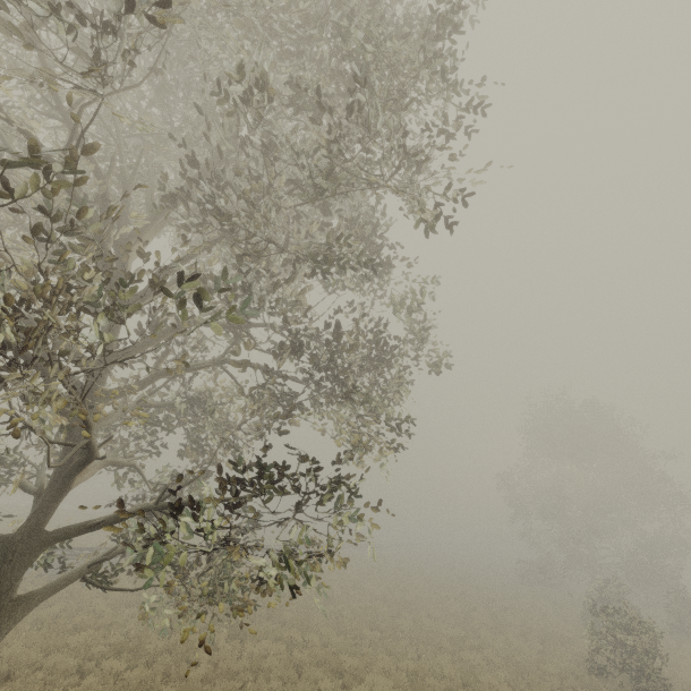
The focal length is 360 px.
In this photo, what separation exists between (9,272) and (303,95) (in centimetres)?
532

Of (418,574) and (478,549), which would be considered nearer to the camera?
(418,574)

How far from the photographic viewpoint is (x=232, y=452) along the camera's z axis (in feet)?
38.3

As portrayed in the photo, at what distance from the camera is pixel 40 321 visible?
3.87 metres

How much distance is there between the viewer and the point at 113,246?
8047mm

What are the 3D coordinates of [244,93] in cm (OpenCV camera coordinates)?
(-145, -363, 526)

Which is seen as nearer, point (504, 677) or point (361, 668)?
point (361, 668)

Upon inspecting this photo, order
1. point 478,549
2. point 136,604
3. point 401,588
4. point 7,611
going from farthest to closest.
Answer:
point 478,549, point 401,588, point 136,604, point 7,611

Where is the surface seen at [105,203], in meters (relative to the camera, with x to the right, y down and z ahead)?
(-5.03, -2.98, 7.72)

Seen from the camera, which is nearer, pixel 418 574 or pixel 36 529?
pixel 36 529

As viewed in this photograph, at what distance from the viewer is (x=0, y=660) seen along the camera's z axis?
31.5 feet

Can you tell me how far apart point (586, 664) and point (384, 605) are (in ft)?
30.1

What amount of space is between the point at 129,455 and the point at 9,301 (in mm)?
7473

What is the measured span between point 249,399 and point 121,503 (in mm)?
4001

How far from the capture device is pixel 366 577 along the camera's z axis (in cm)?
2836

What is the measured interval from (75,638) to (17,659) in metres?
1.36

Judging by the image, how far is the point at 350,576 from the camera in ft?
87.7

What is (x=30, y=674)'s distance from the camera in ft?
30.1

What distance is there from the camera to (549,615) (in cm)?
2337

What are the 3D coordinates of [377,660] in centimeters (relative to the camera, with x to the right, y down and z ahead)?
(113, 1087, 1243)

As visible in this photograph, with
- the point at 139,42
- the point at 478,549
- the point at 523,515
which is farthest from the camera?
the point at 478,549
